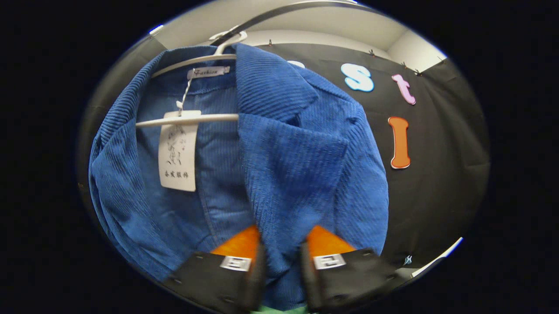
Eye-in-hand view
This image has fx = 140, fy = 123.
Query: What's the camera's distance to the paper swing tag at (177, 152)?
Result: 12.1cm
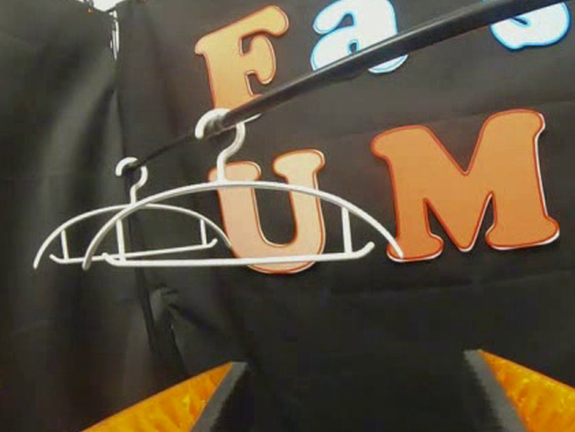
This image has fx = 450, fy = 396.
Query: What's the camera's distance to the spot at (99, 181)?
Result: 116.5cm
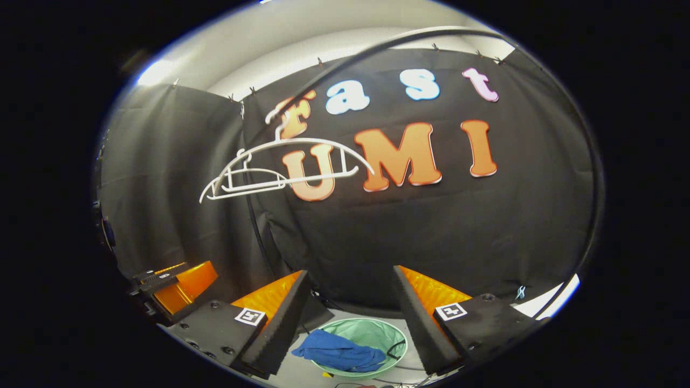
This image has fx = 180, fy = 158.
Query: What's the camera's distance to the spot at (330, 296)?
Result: 107.4cm
